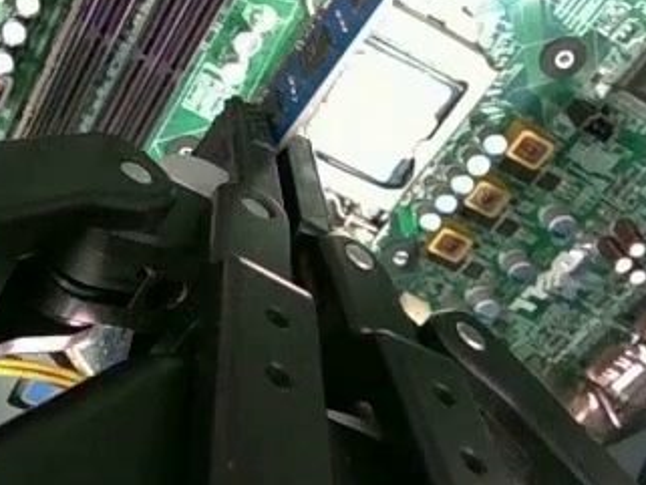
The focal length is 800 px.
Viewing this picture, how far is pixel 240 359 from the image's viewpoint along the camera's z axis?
0.085 m

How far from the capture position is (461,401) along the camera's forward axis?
101 mm

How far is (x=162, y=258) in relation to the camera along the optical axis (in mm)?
112

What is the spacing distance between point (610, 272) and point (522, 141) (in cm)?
6.5

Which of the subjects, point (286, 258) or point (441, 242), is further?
point (441, 242)

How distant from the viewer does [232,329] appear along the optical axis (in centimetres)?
8.9

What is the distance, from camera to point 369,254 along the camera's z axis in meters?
0.137

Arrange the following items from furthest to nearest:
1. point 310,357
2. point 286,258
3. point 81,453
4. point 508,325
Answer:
point 508,325
point 286,258
point 310,357
point 81,453

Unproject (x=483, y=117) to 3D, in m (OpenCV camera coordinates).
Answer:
(0.044, -0.035, 0.231)

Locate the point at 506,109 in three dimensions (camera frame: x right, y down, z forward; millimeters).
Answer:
(50, -37, 231)

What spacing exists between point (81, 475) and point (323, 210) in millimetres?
83

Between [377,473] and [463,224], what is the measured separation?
0.546ft

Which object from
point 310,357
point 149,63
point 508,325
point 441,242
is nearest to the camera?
point 310,357

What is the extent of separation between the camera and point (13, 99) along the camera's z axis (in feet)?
0.686

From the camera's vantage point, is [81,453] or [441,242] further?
[441,242]

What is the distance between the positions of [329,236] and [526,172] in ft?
0.406

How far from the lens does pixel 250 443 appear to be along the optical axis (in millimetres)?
74

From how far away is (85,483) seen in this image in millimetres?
69

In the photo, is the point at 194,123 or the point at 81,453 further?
the point at 194,123

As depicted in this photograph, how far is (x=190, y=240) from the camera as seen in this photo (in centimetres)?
11.7

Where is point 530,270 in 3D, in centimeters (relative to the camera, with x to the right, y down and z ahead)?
(6.2, 0.8, 25.6)

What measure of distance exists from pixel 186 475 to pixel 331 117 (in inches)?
6.24
